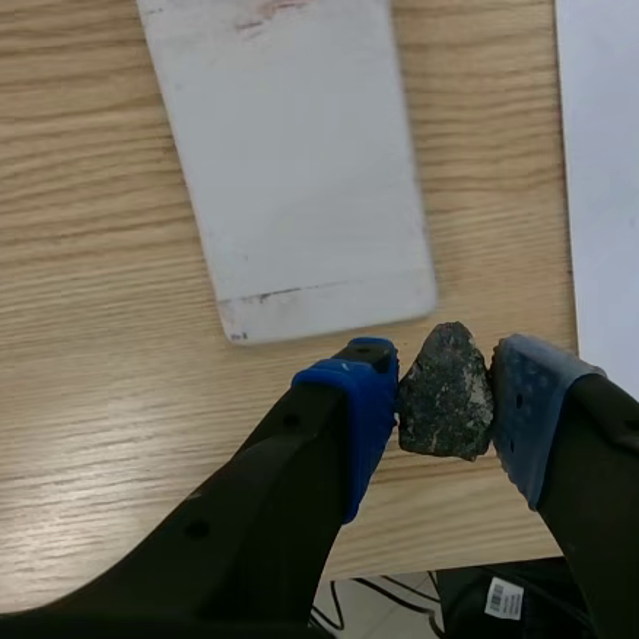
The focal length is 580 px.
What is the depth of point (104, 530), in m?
0.200
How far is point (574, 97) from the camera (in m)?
0.153
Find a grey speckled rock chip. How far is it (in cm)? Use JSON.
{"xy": [444, 393], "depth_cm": 12.7}
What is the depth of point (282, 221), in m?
0.154
